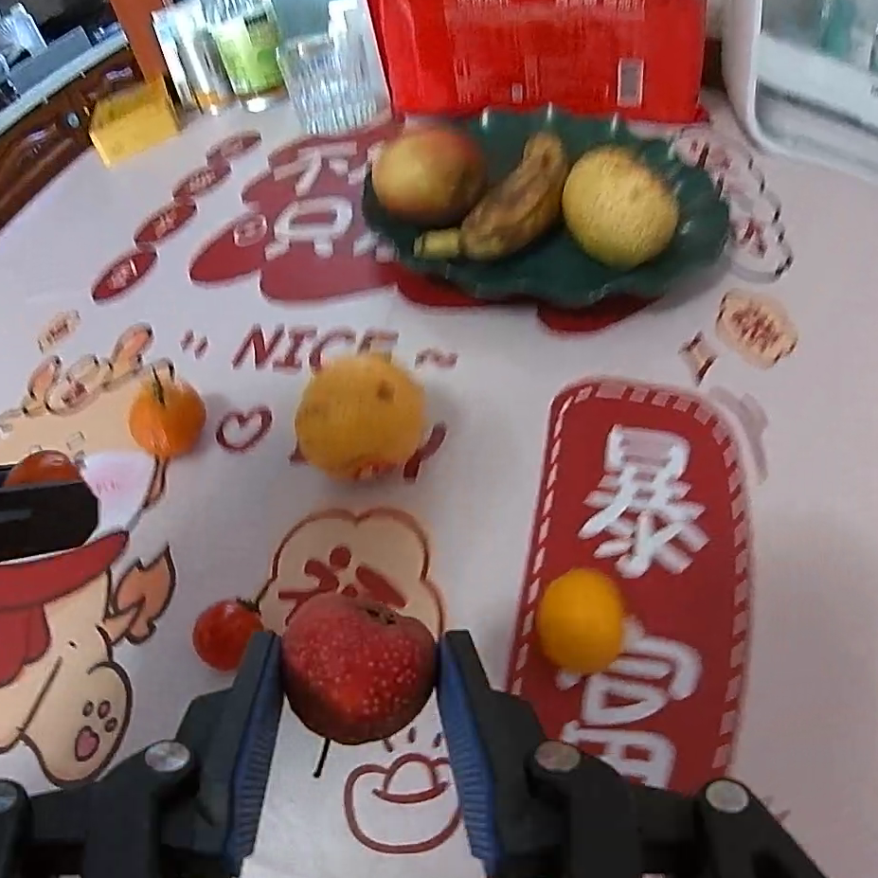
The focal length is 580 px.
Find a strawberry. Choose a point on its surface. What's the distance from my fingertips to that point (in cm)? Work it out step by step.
Where the fingertips would meet: pixel (363, 654), depth: about 12.9 cm
Strawberry: pixel (360, 666), depth: about 10.8 cm
Ahead = object depth - fingertip depth = 10.8 - 12.9 = -2.1 cm
Right of the fingertips: about -0.1 cm
Down from the fingertips: about -0.4 cm
Straight-line distance = sqrt(ahead^2 + right^2 + down^2) = sqrt((-2.1)^2 + (-0.1)^2 + (-0.4)^2) = 2.1 cm
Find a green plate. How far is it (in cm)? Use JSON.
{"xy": [547, 276], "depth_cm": 29.2}
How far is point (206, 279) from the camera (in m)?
0.37
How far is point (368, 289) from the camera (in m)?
0.33
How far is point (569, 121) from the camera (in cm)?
35.9
